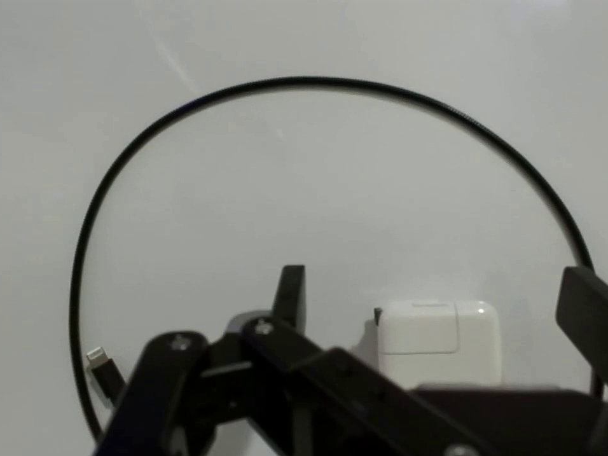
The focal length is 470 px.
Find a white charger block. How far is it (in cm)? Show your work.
Location: (439, 336)
Opposite edges: (378, 345), (499, 341)
Size in the image = √((499 − 378)² + (345 − 341)²) = 121 px
Real size ≈ 4.3 cm
Depth = focal length × real size ÷ size in the image = 470 × 4.3 ÷ 121 = 16.7 cm
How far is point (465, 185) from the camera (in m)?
0.20
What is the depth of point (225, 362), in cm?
11.1
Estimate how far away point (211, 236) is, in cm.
20.3
